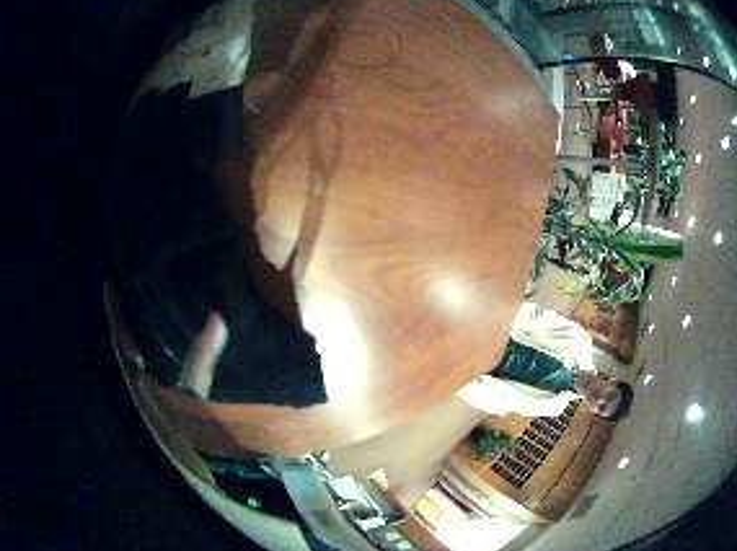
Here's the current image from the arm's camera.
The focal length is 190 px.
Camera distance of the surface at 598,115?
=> 108 cm
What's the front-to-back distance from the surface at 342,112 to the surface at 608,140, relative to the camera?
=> 100 cm
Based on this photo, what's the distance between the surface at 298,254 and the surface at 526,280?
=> 39 cm
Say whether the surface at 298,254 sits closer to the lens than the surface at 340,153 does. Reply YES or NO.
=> NO
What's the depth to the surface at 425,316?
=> 23 cm
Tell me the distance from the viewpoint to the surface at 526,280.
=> 30 cm
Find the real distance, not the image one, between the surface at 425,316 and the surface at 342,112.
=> 22 cm
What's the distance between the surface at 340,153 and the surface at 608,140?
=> 521 cm
